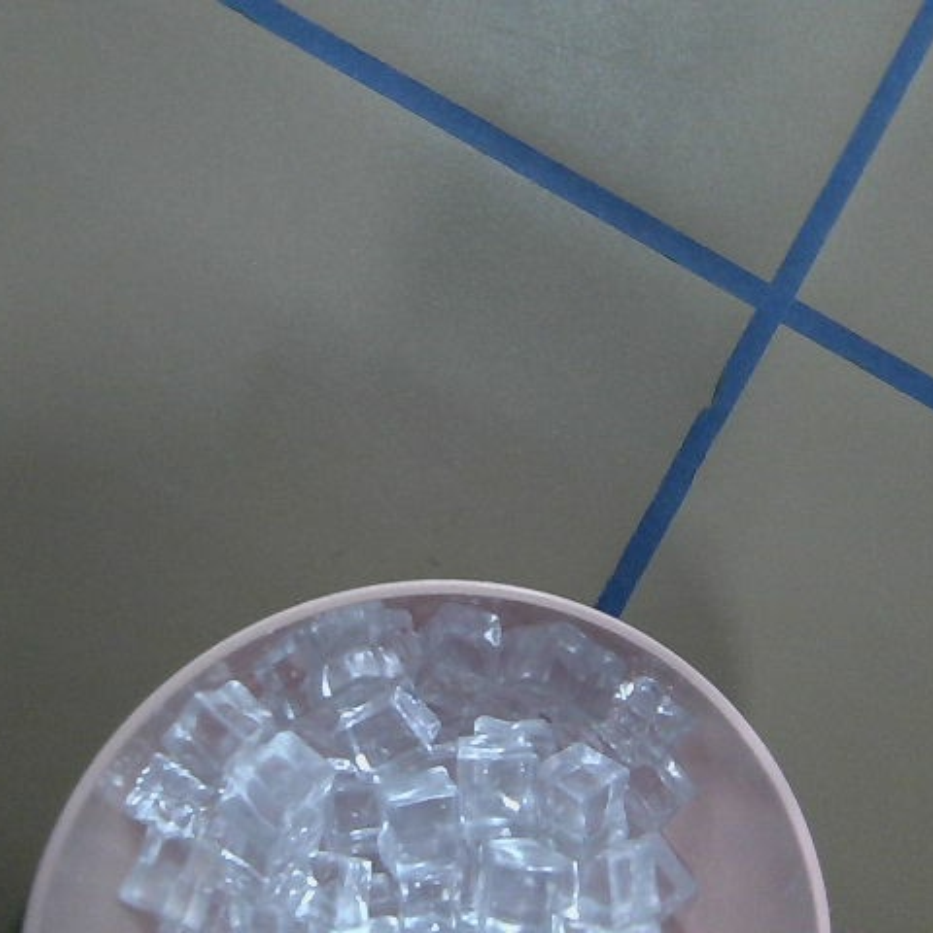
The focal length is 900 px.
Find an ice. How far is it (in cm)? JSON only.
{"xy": [525, 885], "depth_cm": 25.6}
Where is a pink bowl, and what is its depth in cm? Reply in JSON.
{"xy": [741, 836], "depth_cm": 25.0}
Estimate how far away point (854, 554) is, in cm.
32.5
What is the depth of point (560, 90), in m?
0.315
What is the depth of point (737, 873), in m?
0.256
